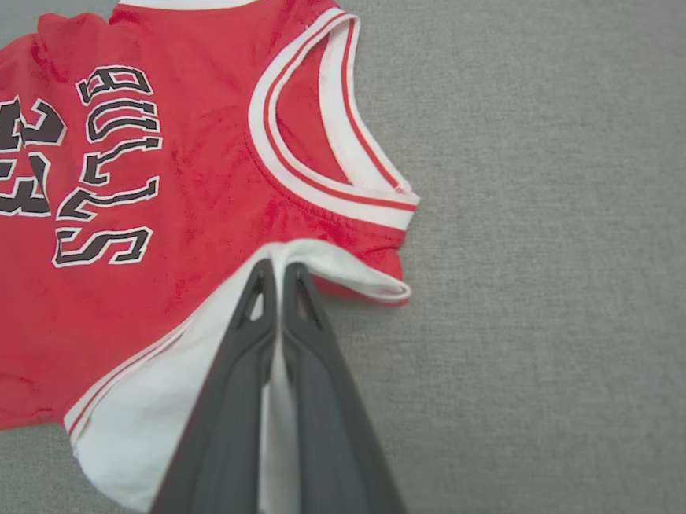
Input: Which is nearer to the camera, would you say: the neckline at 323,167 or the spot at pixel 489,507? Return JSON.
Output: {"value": "spot at pixel 489,507"}
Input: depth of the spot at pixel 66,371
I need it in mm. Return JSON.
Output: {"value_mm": 183}
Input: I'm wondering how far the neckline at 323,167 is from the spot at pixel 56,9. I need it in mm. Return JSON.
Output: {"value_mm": 327}
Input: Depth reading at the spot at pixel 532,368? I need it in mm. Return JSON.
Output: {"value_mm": 186}
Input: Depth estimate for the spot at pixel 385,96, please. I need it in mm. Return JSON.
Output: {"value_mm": 238}
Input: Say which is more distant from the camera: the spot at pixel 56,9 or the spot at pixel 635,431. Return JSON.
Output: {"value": "spot at pixel 56,9"}
